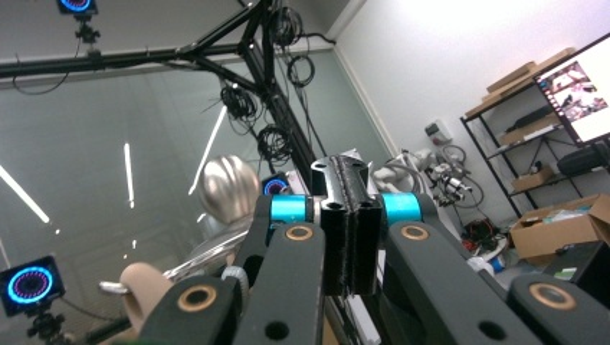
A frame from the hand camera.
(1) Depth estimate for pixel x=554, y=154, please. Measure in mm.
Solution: Approx. 2584 mm
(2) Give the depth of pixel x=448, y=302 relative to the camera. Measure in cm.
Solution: Approx. 5.1 cm
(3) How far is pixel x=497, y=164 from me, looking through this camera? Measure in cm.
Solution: Approx. 294.3 cm
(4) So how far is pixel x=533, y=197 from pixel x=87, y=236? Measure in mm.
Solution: Approx. 3736 mm
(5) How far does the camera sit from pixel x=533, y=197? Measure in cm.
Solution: Approx. 276.5 cm
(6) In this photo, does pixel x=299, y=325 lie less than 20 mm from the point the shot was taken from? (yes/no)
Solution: No
